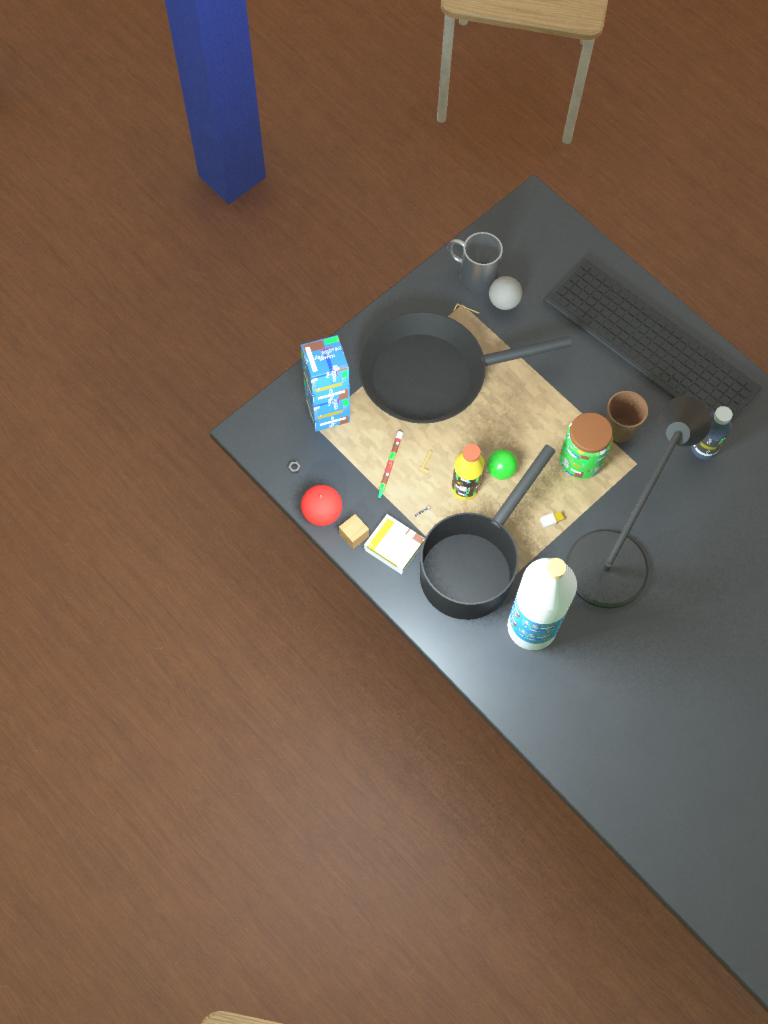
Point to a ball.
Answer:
[502,464]

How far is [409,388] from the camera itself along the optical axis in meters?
2.468

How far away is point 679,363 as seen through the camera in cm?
248.2

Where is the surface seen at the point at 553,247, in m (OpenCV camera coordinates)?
(0.340, -0.531, 2.597)

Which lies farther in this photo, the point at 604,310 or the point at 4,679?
the point at 4,679

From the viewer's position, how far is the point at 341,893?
3.030 m

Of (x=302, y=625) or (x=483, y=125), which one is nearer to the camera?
(x=302, y=625)

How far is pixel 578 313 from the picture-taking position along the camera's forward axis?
2520 mm

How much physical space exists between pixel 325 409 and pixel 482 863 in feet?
4.200

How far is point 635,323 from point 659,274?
124.5 cm

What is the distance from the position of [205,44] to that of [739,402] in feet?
5.276

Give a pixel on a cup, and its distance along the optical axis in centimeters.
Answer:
(626, 414), 243.4 centimeters

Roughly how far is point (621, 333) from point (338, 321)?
1266mm

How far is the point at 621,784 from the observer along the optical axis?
2193 millimetres

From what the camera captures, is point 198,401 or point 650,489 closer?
point 650,489

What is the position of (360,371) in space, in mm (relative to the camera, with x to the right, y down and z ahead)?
(-44, -264, 2434)

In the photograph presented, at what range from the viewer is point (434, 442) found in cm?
243.0

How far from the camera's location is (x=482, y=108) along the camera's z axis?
3.896 meters

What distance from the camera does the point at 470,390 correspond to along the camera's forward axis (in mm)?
2456
